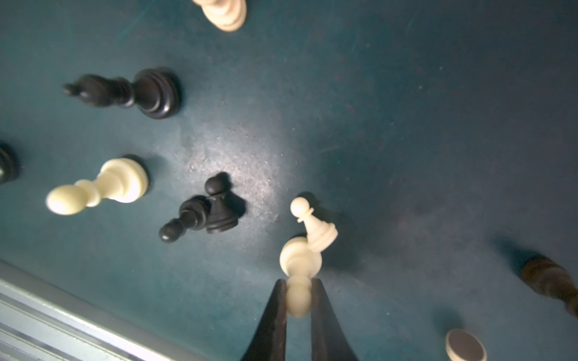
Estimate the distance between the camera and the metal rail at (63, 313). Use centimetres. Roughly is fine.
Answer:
14
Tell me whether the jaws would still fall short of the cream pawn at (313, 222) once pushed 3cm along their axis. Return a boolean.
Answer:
false
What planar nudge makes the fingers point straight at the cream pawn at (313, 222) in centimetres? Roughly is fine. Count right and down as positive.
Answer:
[1, -3]
